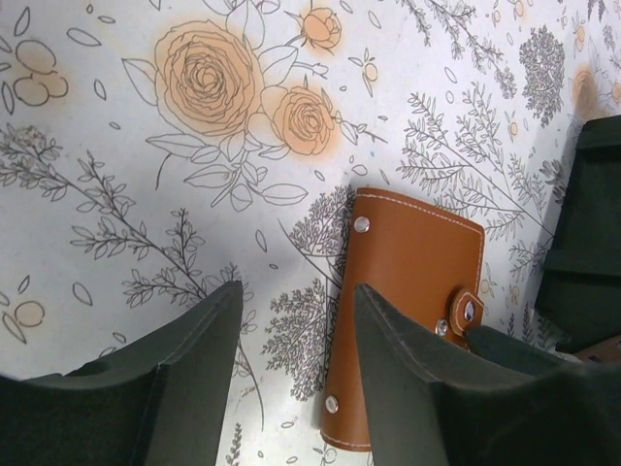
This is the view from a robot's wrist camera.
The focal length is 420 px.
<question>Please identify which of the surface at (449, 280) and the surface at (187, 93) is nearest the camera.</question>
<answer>surface at (187, 93)</answer>
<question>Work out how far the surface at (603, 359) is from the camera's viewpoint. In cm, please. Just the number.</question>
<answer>25.4</answer>
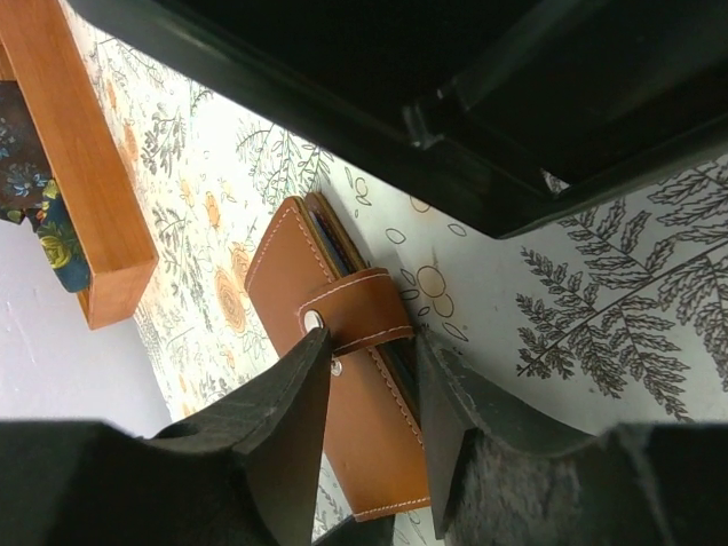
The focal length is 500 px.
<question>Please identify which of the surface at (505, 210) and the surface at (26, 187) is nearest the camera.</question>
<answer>surface at (505, 210)</answer>
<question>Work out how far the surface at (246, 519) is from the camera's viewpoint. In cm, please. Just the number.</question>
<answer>6.0</answer>
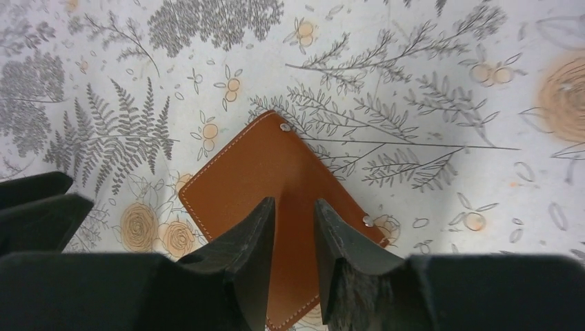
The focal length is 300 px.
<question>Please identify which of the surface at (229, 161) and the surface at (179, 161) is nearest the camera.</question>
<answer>surface at (229, 161)</answer>
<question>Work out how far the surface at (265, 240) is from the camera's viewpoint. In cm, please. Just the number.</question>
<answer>11.1</answer>
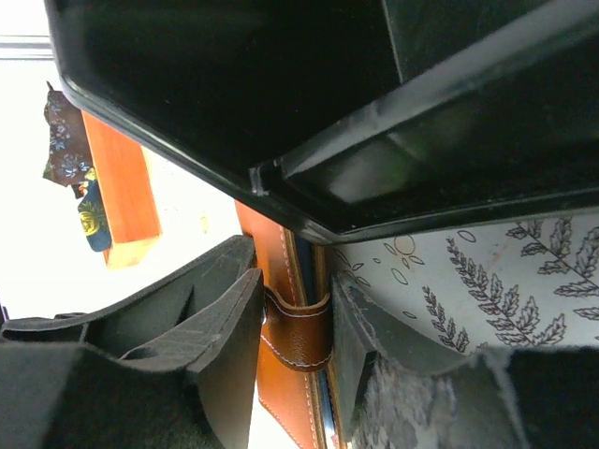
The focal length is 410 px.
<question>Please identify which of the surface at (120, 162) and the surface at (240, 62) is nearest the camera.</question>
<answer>surface at (240, 62)</answer>
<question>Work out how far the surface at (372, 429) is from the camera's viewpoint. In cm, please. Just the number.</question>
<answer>6.7</answer>
